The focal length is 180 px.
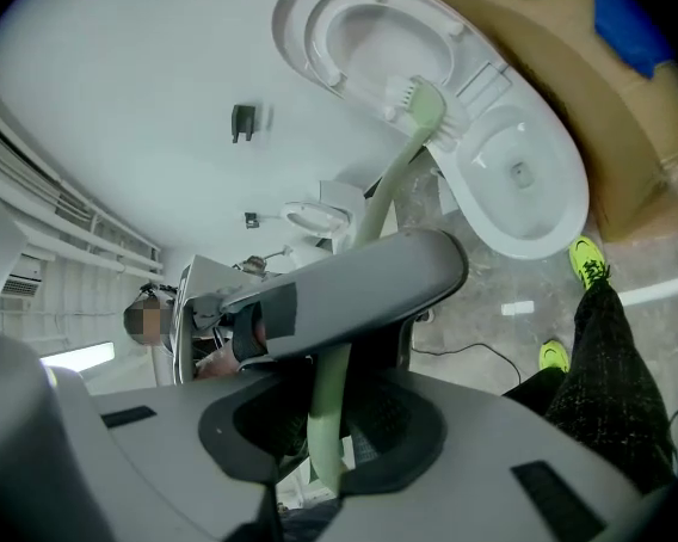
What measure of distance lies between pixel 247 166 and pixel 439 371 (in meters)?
1.94

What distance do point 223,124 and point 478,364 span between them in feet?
6.44

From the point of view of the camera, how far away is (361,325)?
0.07 m

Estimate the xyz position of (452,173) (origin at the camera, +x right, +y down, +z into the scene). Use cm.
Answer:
(39.9, -33.6, 52.8)

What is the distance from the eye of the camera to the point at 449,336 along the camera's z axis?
1061 millimetres

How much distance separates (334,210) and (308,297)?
116.5 cm

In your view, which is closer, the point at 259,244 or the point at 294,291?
the point at 294,291

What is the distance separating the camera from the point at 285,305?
0.08 metres

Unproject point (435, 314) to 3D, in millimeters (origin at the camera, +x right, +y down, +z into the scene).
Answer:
(668, 300, 1157)

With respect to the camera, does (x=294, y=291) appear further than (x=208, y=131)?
No

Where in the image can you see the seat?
(363,39)

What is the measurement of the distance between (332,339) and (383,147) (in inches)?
54.13

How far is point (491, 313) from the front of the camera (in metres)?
0.83

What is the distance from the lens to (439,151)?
1.787 ft

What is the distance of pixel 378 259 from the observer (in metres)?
0.07

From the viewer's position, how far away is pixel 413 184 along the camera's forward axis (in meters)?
1.22

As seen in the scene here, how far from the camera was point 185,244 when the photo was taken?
1671mm

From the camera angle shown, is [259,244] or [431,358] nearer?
[431,358]
